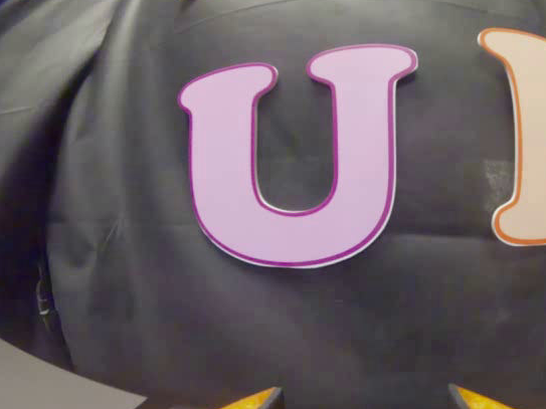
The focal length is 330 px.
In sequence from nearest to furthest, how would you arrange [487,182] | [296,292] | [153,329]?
[487,182], [296,292], [153,329]

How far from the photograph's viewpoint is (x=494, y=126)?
306mm

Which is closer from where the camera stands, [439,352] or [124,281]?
[439,352]

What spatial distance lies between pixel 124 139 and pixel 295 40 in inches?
11.98

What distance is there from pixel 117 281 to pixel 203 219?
0.685 feet

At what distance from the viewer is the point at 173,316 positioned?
1.459ft

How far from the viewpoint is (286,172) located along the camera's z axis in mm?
390

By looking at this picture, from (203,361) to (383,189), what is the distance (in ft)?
1.212

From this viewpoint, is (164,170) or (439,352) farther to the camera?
(164,170)

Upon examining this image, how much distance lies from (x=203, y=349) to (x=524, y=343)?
44.1 centimetres

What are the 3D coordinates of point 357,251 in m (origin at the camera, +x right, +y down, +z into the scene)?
(0.090, 0.058, 0.341)

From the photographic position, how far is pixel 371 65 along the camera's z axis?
34.5 cm

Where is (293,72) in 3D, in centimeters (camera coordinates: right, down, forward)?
(1.3, -19.5, 39.6)

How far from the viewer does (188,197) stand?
0.445 metres

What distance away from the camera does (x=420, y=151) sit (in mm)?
336

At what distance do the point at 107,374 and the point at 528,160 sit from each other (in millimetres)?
777

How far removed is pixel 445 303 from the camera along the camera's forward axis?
1.041 feet

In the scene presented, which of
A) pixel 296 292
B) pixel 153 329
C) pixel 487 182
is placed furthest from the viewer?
pixel 153 329

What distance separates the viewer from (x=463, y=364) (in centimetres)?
30.6

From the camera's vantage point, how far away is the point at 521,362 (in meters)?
0.279

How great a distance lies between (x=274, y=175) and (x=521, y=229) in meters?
0.294

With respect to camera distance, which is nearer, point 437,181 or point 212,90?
point 437,181

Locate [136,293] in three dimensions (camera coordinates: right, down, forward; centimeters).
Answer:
(-22.3, 14.3, 47.0)
